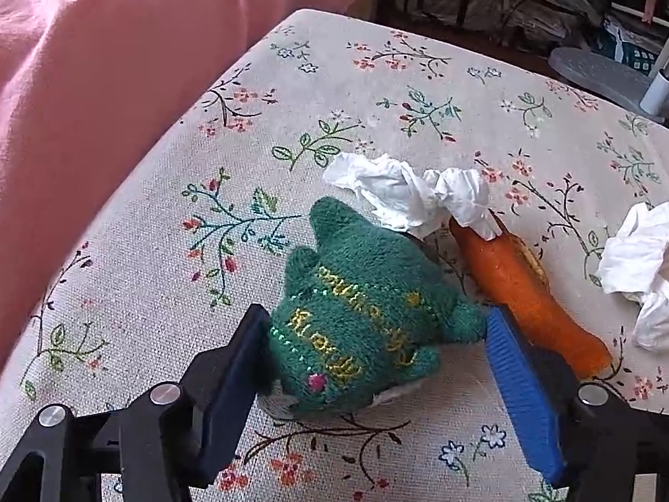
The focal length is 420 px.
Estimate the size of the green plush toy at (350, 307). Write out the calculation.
Real span ≈ 5.0 cm
Opposite edges: (307, 245), (405, 385)
Span in the image = √((405 − 307)² + (385 − 245)²) = 171 px
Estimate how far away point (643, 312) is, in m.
0.121
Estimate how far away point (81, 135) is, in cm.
14.2
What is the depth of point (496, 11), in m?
1.134
